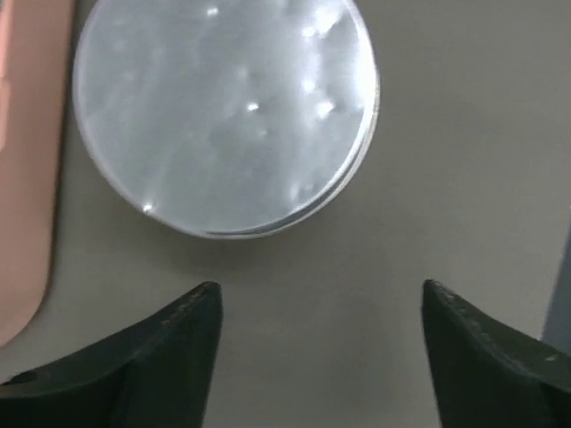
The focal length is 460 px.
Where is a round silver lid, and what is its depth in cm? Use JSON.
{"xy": [225, 86], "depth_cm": 12.4}
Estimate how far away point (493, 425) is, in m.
0.086
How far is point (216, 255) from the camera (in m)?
0.192
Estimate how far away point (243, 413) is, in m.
0.192
